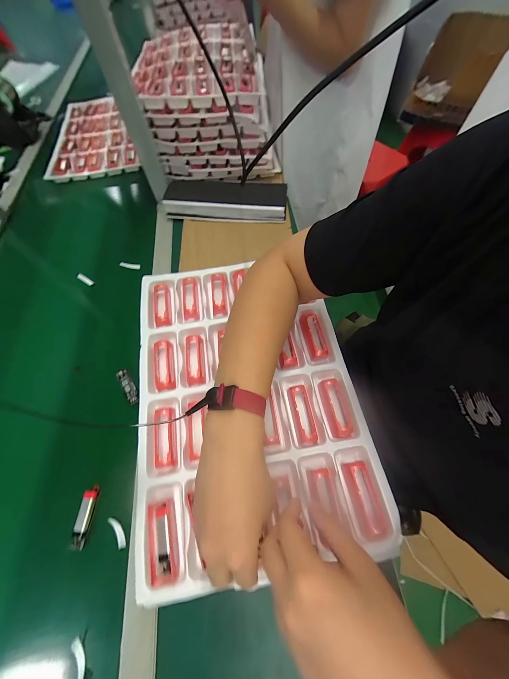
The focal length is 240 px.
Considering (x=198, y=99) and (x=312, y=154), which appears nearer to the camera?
(x=198, y=99)

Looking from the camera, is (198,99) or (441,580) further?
(441,580)

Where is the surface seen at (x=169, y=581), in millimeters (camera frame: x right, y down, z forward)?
(-96, 273, 274)

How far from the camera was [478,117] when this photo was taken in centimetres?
70.3

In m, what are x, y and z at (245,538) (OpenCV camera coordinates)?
(-0.008, 0.167, 0.204)

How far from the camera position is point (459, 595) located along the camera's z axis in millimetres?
834

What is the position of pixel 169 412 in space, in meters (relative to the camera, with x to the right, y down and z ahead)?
(-0.124, 0.107, 0.355)

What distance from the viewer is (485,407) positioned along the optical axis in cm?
20.5

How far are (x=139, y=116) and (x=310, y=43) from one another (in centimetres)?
39.4

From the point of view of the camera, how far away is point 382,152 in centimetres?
124.3

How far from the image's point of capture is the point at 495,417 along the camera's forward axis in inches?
7.83

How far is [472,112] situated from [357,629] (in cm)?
115.8

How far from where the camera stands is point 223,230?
0.60 metres

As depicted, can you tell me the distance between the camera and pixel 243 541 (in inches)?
8.01

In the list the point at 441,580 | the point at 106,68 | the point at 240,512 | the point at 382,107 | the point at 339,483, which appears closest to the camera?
the point at 240,512

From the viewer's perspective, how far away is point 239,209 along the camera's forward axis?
0.57 m

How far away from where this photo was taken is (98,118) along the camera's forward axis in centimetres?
85.1

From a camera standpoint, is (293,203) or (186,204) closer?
(186,204)

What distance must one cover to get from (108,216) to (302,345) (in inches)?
45.29

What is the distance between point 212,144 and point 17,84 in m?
1.27

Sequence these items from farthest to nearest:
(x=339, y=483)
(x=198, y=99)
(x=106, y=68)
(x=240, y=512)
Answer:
(x=198, y=99)
(x=106, y=68)
(x=339, y=483)
(x=240, y=512)

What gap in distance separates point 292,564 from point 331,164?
863 mm

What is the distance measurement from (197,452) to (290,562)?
7.05 inches
